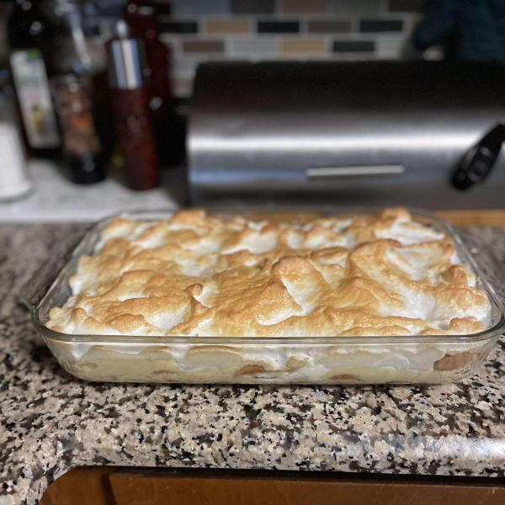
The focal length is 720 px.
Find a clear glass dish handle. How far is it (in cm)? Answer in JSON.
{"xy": [49, 271], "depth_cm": 64.7}
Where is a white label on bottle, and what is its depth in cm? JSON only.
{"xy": [34, 98], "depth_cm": 91.3}
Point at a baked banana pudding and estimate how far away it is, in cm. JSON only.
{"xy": [272, 299], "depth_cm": 59.3}
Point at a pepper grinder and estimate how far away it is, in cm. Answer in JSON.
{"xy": [132, 109], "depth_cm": 81.6}
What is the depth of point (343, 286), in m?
0.604
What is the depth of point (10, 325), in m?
0.656
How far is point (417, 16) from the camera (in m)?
0.885
